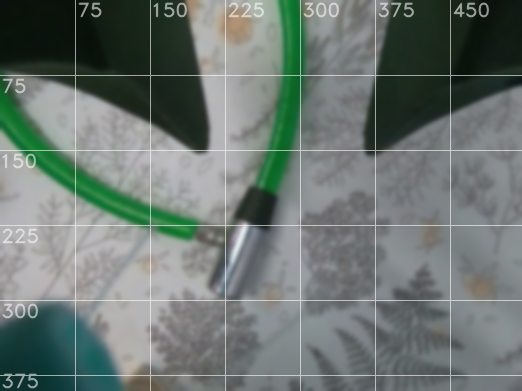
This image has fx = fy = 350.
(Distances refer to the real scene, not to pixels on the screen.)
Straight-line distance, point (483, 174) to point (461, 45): 6.2 in.
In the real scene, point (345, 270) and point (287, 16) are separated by 5.7 in, point to point.
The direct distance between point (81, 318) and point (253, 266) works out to 4.0 in.
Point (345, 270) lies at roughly 7.7 in from the camera.
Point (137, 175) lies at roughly 7.8 in from the camera.
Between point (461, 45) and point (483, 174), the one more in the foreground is point (461, 45).
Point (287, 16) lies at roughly 7.6 in from the camera.
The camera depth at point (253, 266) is 7.2 in.
